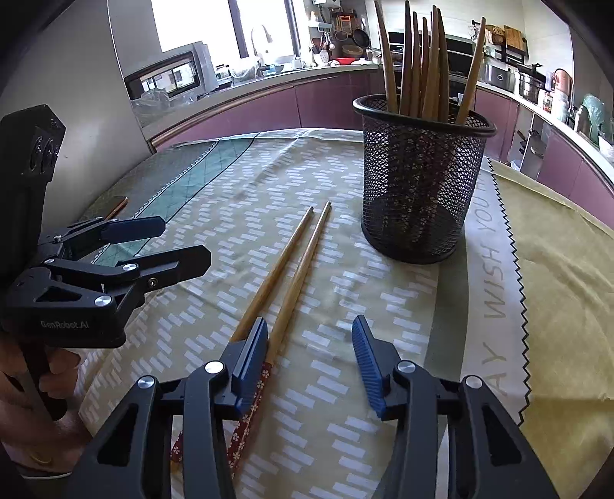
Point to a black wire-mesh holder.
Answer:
[418, 184]

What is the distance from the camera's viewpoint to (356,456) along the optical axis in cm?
8.2

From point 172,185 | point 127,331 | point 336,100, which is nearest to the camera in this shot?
point 127,331

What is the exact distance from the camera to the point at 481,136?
3.00 inches

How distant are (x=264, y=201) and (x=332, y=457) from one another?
0.21 m

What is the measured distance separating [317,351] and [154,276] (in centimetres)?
9.2

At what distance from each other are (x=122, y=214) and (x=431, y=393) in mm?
416

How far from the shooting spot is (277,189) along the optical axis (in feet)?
0.77

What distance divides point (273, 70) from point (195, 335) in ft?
5.90

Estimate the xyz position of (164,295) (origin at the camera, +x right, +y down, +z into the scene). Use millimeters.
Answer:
(-116, 24, 163)

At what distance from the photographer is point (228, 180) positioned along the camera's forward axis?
0.27 m

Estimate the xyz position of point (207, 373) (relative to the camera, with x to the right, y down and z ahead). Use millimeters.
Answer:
(-36, 38, 72)

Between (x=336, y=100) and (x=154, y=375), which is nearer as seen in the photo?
(x=154, y=375)

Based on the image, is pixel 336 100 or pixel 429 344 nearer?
pixel 429 344

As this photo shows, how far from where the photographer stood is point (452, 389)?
0.222ft

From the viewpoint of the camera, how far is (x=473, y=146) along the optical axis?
8.6 cm

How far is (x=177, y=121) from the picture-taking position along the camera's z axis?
518mm

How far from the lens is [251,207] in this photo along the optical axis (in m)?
0.22
